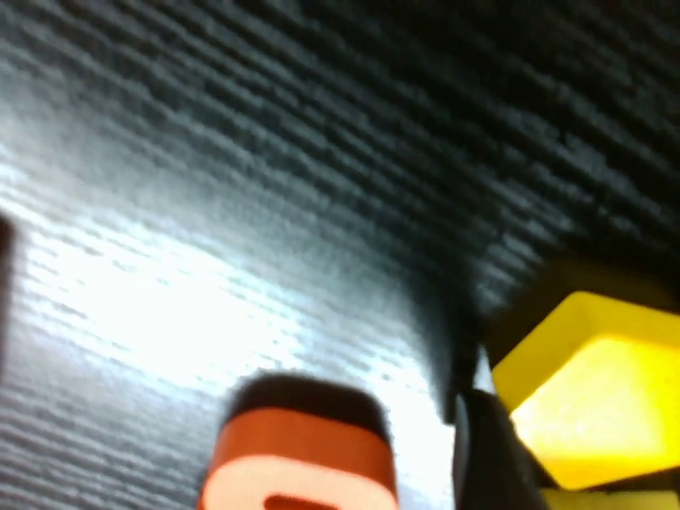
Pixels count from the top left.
Question: Camera distance of the point at x=79, y=320? Give it in millimeters. A rough figure will do.
Answer: 116

Question: depth from camera for the point at x=363, y=295
Give it in millimeters. A rough figure will do.
Answer: 113

Question: Check whether the distance from the camera to the point at x=194, y=492 exceeds 93 mm. Write 1 for yes and 0 for no.
Answer: 1

Question: Of the point at x=233, y=91 and the point at x=94, y=305, which is a longer way from the camera?
Answer: point at x=94, y=305

